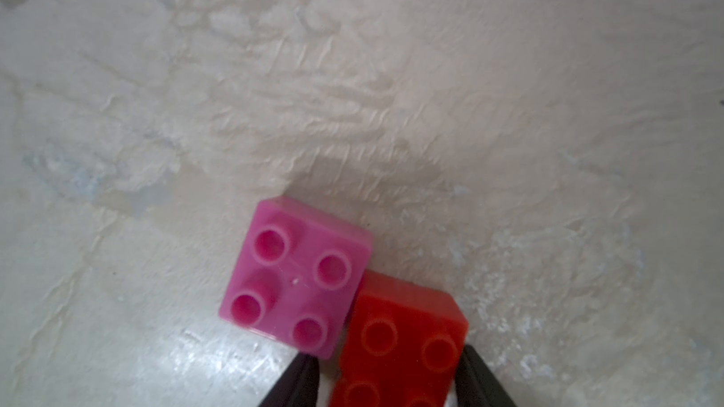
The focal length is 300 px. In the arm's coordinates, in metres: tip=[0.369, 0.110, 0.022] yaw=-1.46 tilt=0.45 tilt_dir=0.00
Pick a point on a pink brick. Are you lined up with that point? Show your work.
Pink brick: pixel (304, 257)
Spot straight below the gripper: (388, 368)
Gap right in the image ≈ -0.023 m
Gap up in the image ≈ 0.036 m
Image right, in the arm's axes = (cos(yaw), sin(yaw)) = (cos(-1.46), sin(-1.46)) = (0.111, -0.994)
Image up, in the arm's axes = (-sin(yaw), cos(yaw)) = (0.994, 0.111)
Move = gap right × image right + gap up × image up = -0.023 × (0.111, -0.994) + 0.036 × (0.994, 0.111) = (0.033, 0.027) m
New position = tip + move = (0.369, 0.110) + (0.033, 0.027) = (0.402, 0.137) m
Length of the move = √(0.033² + 0.027²) = 0.043 m
Lined up (within 0.02 m)? 0.043 ≥ 0.02, so no
